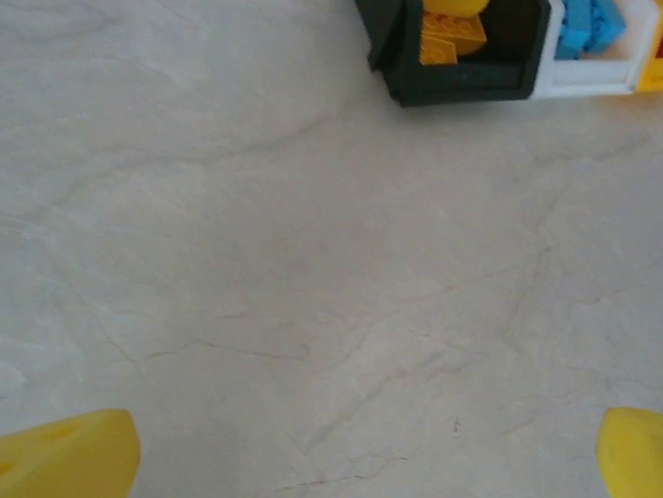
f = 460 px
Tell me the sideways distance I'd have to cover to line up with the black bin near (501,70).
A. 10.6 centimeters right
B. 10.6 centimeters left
A. 10.6 centimeters right
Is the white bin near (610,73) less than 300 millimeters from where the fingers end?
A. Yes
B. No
B. No
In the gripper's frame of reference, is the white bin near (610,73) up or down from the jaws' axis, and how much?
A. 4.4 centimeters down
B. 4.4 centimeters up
B. 4.4 centimeters up
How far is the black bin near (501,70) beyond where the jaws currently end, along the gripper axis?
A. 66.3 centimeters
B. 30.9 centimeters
B. 30.9 centimeters
